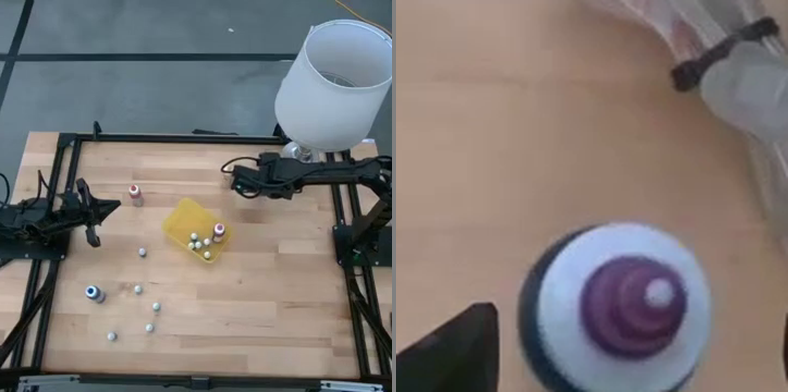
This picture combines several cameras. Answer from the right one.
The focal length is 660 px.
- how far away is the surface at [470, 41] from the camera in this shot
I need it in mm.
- 203 mm.
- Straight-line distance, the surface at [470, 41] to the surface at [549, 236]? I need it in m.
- 0.07 m.
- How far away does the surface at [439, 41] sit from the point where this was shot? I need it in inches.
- 8 in.
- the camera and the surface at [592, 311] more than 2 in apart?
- Yes.
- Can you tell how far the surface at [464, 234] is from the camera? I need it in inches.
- 7 in.
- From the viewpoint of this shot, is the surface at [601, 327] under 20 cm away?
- Yes.
